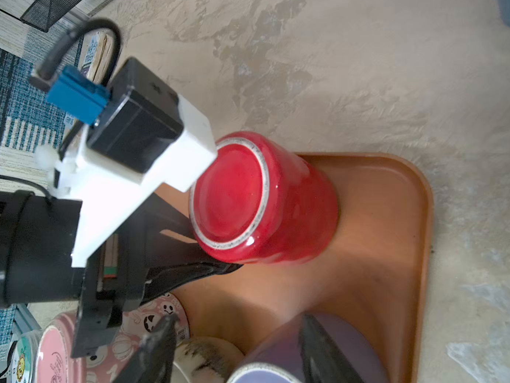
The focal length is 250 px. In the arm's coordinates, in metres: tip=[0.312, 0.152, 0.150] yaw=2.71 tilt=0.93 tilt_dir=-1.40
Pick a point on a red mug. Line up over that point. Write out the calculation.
Red mug: pixel (262, 198)
Going straight down, the gripper lands at: (334, 292)
Error right in the image ≈ -0.008 m
Error up in the image ≈ 0.056 m
Image right, in the arm's axes = (cos(yaw), sin(yaw)) = (cos(2.71), sin(2.71)) = (-0.908, 0.418)
Image up, in the arm's axes = (-sin(yaw), cos(yaw)) = (-0.418, -0.908)
Move = error right * image right + error up * image up = -0.008 * (-0.908, 0.418) + 0.056 * (-0.418, -0.908) = (-0.016, -0.054) m
Goal = tip + move = (0.312, 0.152) + (-0.016, -0.054) = (0.296, 0.098) m
Distance to move = sqrt((-0.016)^2 + (-0.054)^2) = 0.056 m
Lined up already (within 0.02 m)? 0.056 >= 0.02, so no
